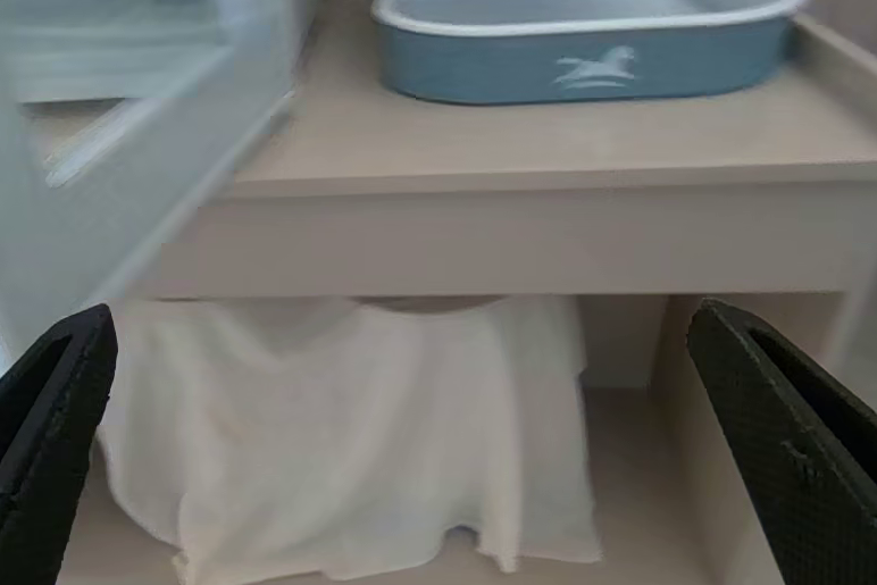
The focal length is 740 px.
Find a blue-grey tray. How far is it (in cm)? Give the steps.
Location: (582, 36)
Endpoints: (377, 28), (791, 28)
Apparent size = 791 - 377 = 414 px
True size ≈ 32.3 cm
Depth = focal length × true size / apparent size = 740 × 32.3 / 414 = 57.7 cm
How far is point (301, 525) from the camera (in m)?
0.818
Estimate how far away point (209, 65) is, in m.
0.472
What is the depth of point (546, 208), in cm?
51.6
